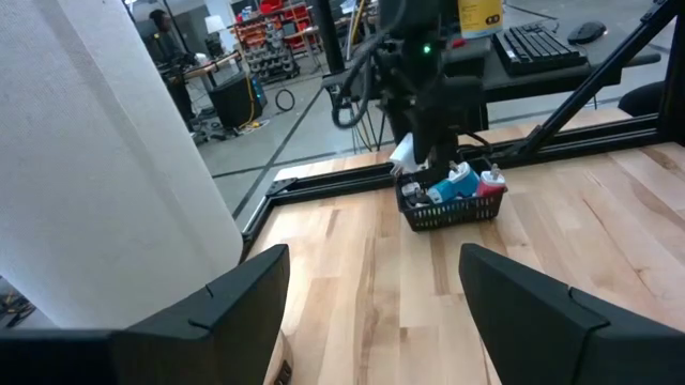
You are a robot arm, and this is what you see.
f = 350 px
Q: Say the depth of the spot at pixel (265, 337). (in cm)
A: 8.3 cm.
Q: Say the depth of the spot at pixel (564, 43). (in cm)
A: 84.4 cm.
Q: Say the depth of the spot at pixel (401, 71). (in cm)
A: 39.2 cm.
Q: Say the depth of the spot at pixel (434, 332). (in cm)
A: 38.5 cm.
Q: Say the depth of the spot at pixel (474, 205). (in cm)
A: 50.1 cm.
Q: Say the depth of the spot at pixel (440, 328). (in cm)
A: 38.7 cm.
